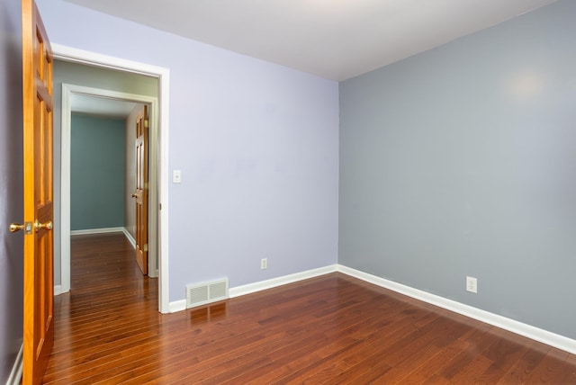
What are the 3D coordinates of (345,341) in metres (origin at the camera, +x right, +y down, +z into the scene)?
(0.42, 1.11, 2.26)

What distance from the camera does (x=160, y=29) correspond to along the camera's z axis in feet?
8.58

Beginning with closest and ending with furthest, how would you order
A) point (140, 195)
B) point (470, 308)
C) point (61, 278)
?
point (470, 308)
point (61, 278)
point (140, 195)

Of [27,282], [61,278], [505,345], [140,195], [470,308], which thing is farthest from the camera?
[140,195]

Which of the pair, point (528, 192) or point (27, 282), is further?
point (528, 192)

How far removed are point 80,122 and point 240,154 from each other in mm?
5171

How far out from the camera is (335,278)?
372 cm

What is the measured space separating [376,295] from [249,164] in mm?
1907

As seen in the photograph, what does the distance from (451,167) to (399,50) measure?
49.0 inches

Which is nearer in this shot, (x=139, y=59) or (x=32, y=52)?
(x=32, y=52)

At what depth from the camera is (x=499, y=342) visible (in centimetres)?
226

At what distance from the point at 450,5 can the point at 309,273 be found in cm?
294

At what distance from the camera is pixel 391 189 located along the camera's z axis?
3.36 m

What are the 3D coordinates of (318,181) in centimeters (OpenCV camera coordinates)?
(38, -14, 381)

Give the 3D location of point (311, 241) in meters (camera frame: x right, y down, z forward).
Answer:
(0.30, 0.61, 3.77)

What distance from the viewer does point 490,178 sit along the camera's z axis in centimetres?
256

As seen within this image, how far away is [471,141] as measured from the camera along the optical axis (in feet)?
8.78

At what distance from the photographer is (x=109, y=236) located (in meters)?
6.29

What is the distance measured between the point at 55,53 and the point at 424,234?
3.47 m

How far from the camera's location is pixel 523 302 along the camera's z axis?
2.39m

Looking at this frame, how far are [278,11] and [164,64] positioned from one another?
43.7 inches

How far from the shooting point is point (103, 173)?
6.69 m

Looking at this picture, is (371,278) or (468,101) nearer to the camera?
(468,101)
